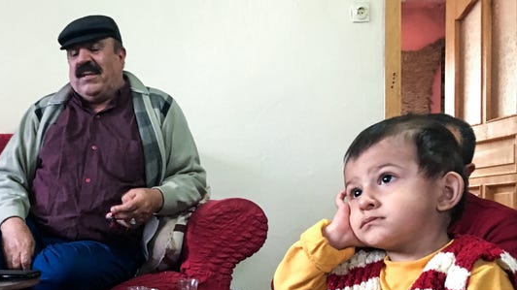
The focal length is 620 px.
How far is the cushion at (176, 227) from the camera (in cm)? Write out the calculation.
Edges: (208, 189), (137, 275)
Physical span ≈ 34.7 cm
Span in the image = √((208 − 137)² + (275 − 189)²) = 112 px
Distance from the camera = focal length × physical span / span in the image = 620 × 34.7 / 112 = 192.1 cm
